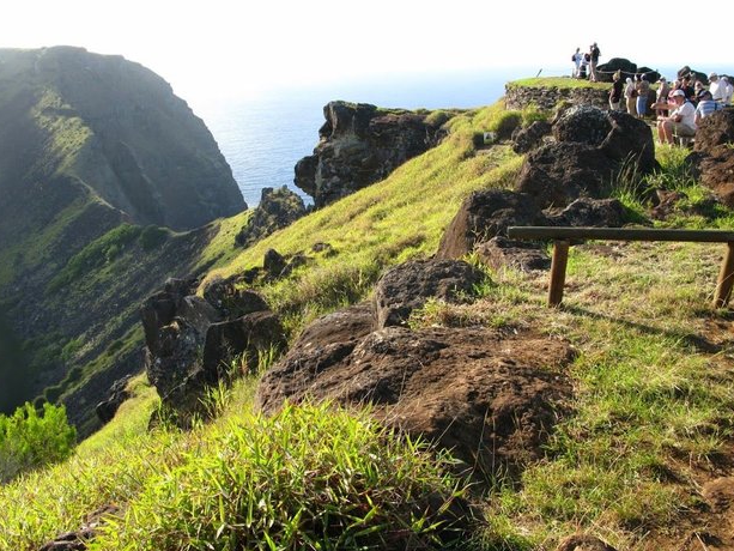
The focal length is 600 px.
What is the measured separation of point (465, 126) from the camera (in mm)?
31917

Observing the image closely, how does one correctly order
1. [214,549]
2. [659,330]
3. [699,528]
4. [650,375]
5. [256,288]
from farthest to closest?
[256,288], [659,330], [650,375], [699,528], [214,549]

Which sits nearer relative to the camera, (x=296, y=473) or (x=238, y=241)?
(x=296, y=473)

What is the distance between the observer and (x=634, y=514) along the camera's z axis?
13.2 ft

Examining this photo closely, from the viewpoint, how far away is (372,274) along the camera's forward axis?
14.6 metres

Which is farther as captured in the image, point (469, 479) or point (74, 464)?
point (74, 464)

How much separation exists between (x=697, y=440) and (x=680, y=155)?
34.8ft

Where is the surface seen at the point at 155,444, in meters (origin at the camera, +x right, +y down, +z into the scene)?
(-2.42, 1.93, 6.83)

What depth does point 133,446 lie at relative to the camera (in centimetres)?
734

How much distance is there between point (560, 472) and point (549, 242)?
246 inches

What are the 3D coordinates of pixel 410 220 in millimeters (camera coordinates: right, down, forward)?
(1442, -1826, 20065)

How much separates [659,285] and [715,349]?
152cm

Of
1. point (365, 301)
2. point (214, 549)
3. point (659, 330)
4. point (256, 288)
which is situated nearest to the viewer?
point (214, 549)

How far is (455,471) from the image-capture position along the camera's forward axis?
4.47 meters

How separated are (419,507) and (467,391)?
1.72 metres

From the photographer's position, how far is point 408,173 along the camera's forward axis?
29086mm

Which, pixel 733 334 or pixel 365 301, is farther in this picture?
pixel 365 301

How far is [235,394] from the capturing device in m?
8.87

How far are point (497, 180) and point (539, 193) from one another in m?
5.00

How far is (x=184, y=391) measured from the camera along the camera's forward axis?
1291cm

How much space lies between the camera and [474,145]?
87.4ft

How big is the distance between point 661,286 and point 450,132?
27865 mm

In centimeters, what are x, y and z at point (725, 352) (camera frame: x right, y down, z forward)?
(368, 79, 614)
